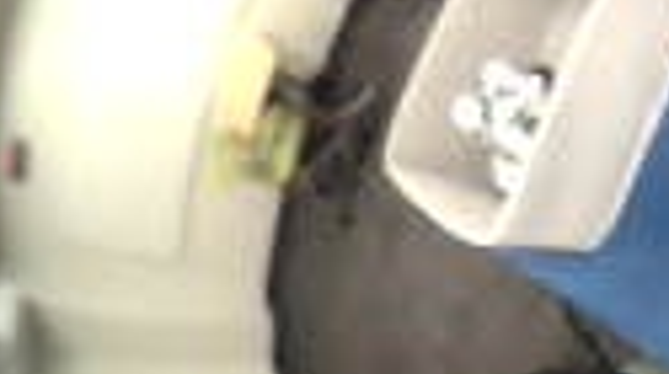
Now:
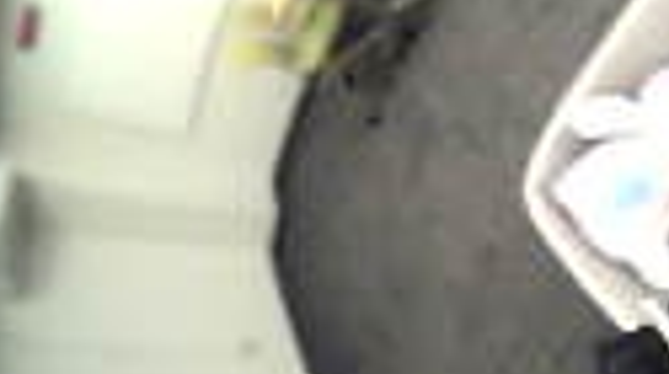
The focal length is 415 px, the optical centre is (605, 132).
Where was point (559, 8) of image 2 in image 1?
hidden
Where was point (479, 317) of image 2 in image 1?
out of view
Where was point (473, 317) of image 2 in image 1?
out of view
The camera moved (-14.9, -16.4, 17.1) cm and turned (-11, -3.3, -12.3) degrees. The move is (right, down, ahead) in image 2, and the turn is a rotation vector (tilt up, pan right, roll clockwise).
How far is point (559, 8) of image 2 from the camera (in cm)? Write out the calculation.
Same point in image 1: hidden, so can't triangulate
Depth by eye ~ 155.0 cm
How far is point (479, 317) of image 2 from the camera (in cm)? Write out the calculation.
Same point in image 1: out of view, so can't triangulate
Depth by eye ~ 152.6 cm
